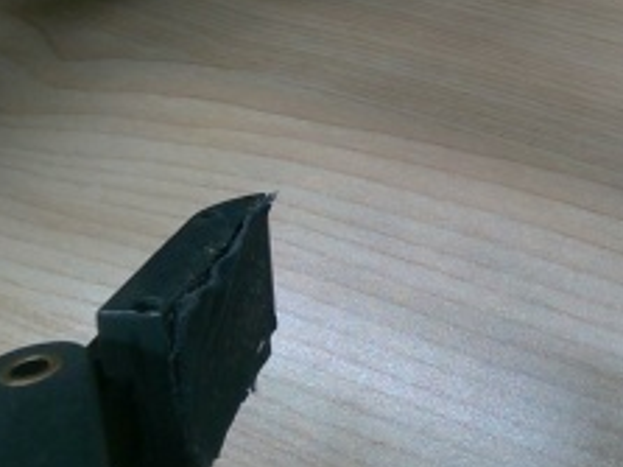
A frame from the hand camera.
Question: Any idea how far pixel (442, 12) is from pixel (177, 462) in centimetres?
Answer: 15.8 cm

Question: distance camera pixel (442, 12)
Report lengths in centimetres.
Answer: Its depth is about 18.6 cm.

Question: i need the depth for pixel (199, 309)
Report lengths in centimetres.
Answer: I'd estimate 7.3 cm.

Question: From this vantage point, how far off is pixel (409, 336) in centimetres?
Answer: Somewhere near 13.7 cm.

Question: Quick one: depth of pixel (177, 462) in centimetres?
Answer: Looks like 7.3 cm.

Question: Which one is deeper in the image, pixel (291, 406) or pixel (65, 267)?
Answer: Pixel (65, 267) lies farther out.

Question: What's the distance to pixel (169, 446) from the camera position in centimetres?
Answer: 7.2 cm.

